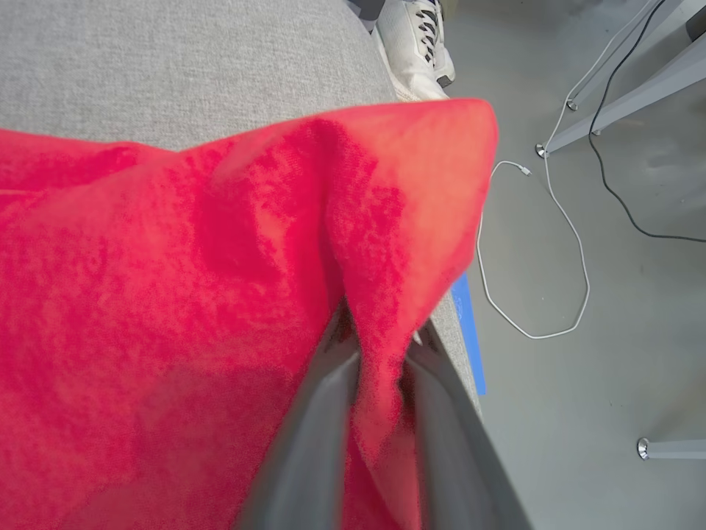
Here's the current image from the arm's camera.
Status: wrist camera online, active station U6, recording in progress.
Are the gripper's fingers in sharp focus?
No, the gripper's fingers look blurry.

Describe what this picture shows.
A gripper holds the edge of a red cloth over a light grey fabric surface, with a white shoe, loose cables and metal legs on a grey floor beyond it.

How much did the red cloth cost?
The photo doesn't show what the cloth cost.

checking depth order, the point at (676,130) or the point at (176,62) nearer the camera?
The point at (176,62)

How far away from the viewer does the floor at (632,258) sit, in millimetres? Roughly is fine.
934 millimeters

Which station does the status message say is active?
The active station is U6.

